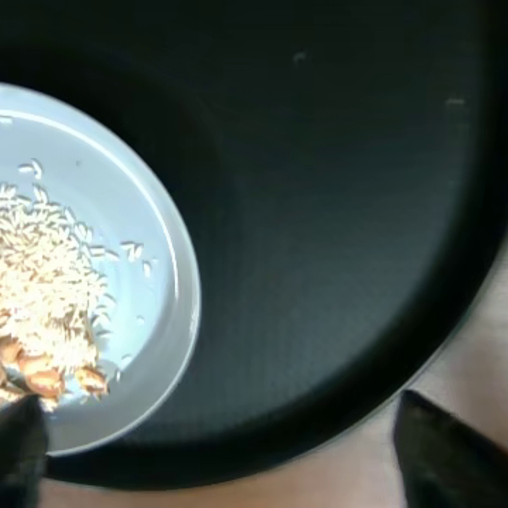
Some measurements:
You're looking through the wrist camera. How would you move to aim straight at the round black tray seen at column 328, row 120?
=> 4.8 centimetres to the right, 3.5 centimetres up.
